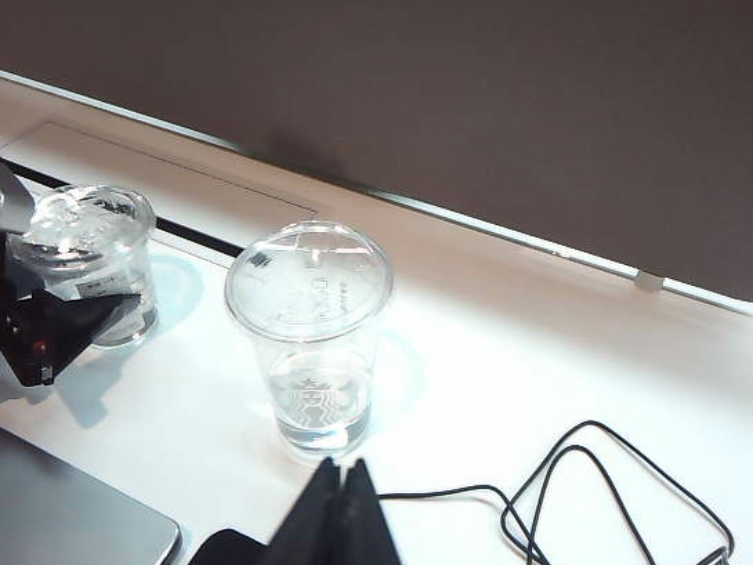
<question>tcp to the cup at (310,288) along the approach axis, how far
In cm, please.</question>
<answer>Still 22.7 cm.</answer>
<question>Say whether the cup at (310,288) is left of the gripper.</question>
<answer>Yes.</answer>
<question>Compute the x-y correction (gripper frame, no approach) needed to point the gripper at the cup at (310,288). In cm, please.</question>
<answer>Shift 5.0 cm left and 12.7 cm down.</answer>
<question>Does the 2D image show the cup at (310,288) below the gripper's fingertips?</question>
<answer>No.</answer>
